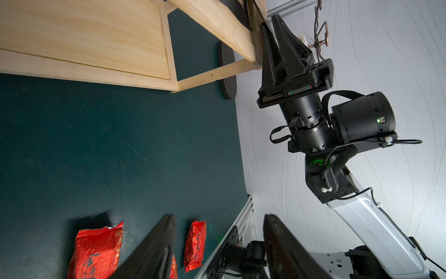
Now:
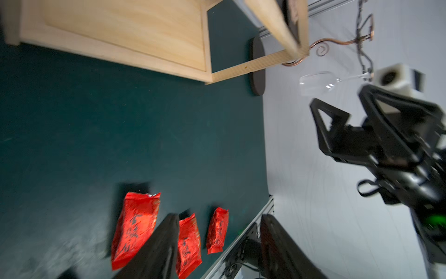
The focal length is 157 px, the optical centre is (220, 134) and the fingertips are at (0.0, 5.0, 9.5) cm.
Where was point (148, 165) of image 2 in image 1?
[107, 192]
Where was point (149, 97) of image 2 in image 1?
[103, 113]
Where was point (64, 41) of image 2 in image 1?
out of view
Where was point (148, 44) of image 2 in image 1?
[95, 54]
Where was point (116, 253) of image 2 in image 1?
out of view
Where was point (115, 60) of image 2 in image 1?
[50, 76]
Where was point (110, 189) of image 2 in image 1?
[57, 230]
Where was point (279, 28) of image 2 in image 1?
[236, 40]
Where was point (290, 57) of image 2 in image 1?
[253, 65]
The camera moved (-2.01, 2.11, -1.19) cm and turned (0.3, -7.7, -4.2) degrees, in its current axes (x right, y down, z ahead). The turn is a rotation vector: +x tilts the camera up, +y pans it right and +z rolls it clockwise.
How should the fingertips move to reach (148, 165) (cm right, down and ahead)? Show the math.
Match in image 1: (107, 192)
Lens distortion: small, but non-square pixels can throw off triangulation
Depth: about 26.8 cm
Right of the camera: about -12.3 cm
Down from the camera: about 5.0 cm
Offset = (right, down, depth) - fingertips = (-12.3, 5.0, 26.8) - (0.0, 5.0, 9.5) = (-12.3, 0.0, 17.3) cm
Between the fingers? no
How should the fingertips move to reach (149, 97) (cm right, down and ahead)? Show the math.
Match in image 1: (103, 113)
Lens distortion: small, but non-square pixels can throw off triangulation
Depth: about 27.2 cm
Right of the camera: about -12.2 cm
Down from the camera: about -6.1 cm
Offset = (right, down, depth) - fingertips = (-12.2, -6.1, 27.2) - (0.0, 5.0, 9.5) = (-12.2, -11.1, 17.7) cm
Between the fingers? no
